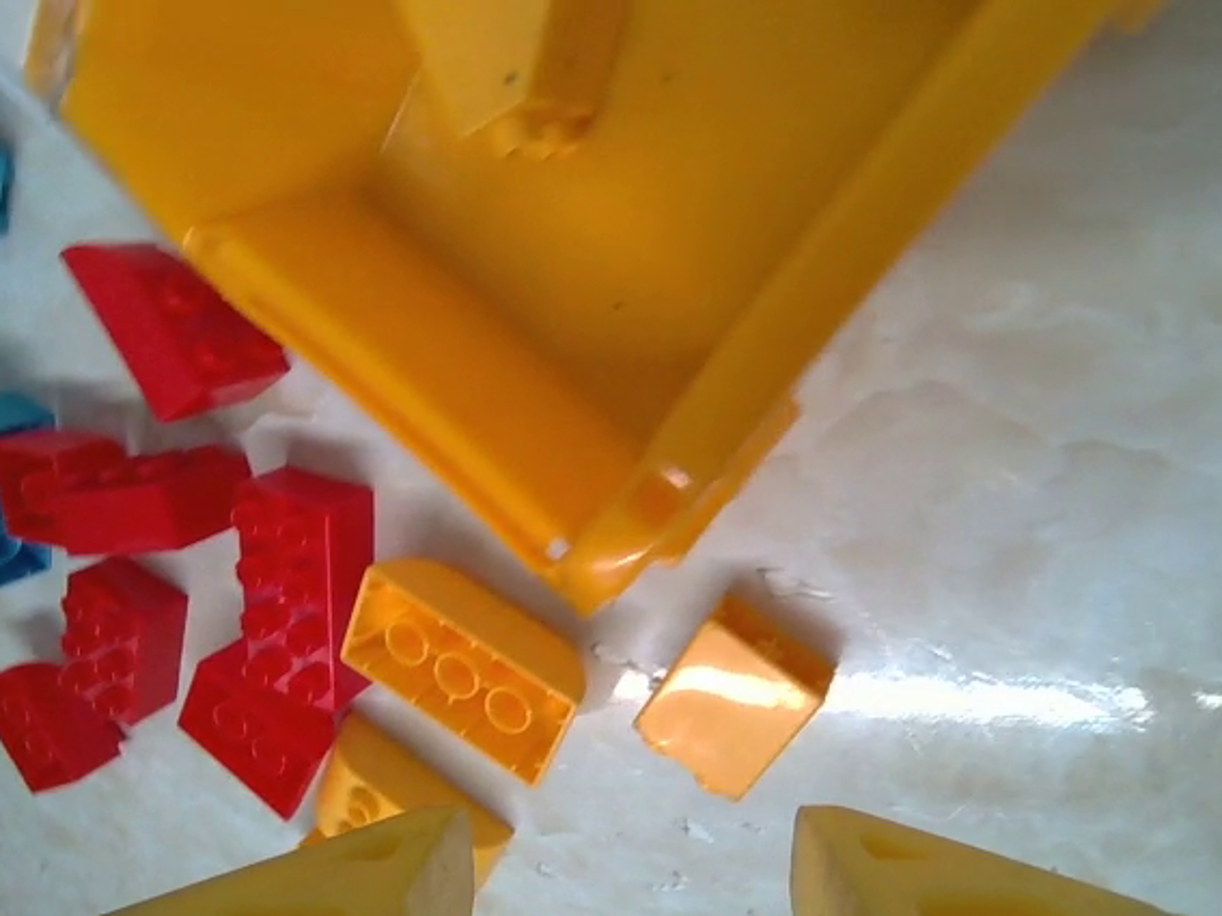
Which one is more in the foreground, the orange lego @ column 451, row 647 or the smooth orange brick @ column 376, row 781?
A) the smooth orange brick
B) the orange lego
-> B
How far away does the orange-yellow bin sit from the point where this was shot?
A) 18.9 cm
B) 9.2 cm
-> A
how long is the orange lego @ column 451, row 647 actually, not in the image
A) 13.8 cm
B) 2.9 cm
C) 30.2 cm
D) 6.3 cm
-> D
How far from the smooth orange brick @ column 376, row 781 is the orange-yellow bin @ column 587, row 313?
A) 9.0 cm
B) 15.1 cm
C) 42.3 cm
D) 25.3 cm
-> B
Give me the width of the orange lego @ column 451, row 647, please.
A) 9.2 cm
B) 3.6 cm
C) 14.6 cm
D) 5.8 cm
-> B
